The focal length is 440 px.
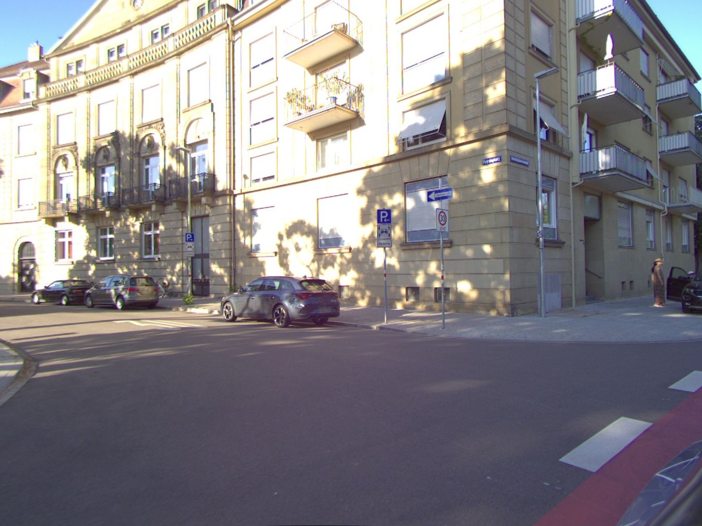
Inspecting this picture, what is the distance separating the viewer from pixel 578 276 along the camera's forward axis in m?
16.8

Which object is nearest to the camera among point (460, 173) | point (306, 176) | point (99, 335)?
point (99, 335)

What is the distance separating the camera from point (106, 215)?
2689 cm

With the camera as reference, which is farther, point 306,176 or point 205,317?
point 306,176

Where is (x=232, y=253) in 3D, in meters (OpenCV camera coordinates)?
(-6.14, -0.48, 22.18)

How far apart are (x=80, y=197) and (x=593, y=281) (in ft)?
101

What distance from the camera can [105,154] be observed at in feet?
91.7

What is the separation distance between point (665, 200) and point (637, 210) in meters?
4.13

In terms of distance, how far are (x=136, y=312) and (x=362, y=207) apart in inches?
386

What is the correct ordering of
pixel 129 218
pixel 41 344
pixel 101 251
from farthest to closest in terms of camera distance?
pixel 101 251 > pixel 129 218 > pixel 41 344

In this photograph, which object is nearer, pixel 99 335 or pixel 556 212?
pixel 99 335

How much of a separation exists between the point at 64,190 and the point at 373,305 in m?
29.0

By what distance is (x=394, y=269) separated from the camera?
640 inches

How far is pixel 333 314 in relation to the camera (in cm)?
1250

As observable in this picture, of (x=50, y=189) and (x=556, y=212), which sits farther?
(x=50, y=189)

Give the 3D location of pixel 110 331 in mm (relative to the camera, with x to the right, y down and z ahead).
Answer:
(-6327, 1744, 11065)

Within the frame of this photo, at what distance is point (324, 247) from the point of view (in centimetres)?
1842

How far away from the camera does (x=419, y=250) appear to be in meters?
15.5

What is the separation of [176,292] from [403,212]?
1510cm

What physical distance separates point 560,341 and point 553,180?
8270 millimetres

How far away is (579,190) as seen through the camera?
17140 mm

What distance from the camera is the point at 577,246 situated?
1686 centimetres

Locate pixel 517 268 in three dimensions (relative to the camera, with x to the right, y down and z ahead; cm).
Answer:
(503, 15, 1359)
